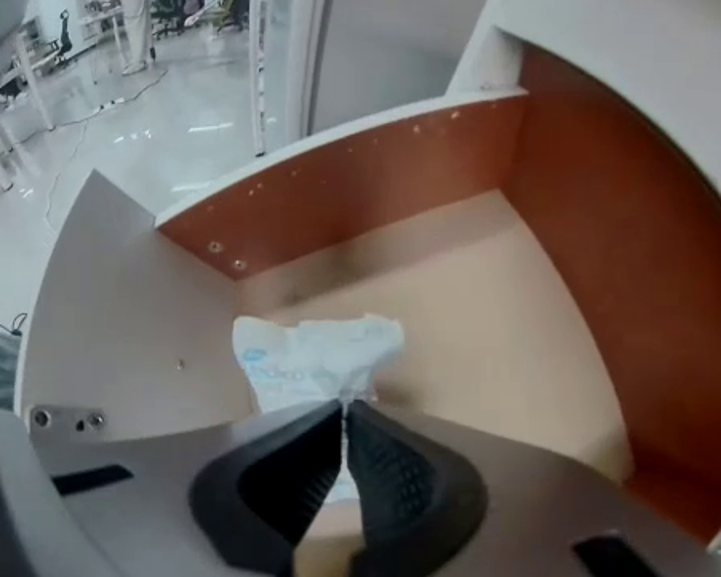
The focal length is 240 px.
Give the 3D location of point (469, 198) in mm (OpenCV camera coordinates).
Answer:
(99, -81, 202)

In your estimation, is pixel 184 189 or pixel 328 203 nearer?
pixel 328 203

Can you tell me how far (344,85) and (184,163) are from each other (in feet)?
3.551

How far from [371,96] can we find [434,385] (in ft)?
1.674

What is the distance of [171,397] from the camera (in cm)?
11.5

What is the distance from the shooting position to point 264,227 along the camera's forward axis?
0.562ft

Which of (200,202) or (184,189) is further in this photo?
(184,189)

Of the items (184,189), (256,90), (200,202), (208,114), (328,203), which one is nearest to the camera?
(200,202)

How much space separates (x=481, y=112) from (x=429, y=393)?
193 mm

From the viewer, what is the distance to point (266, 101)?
26.59 inches

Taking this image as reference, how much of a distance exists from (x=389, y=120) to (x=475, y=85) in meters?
0.070

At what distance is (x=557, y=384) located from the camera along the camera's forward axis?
0.463 ft

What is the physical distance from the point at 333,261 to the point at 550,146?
0.188 metres

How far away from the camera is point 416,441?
0.231 feet

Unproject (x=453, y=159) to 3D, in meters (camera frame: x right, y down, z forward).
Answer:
(0.068, -0.094, 0.158)

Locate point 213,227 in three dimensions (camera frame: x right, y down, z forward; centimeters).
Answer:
(-10.7, -4.4, 15.5)

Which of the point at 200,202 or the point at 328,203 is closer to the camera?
the point at 200,202

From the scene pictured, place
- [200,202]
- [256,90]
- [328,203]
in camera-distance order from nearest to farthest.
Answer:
[200,202] → [328,203] → [256,90]

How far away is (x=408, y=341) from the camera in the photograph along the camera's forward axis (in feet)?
0.573

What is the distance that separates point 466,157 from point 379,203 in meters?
0.075

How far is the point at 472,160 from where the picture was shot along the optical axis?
0.163 metres

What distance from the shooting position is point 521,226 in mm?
185

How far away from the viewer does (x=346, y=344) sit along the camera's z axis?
0.122 m
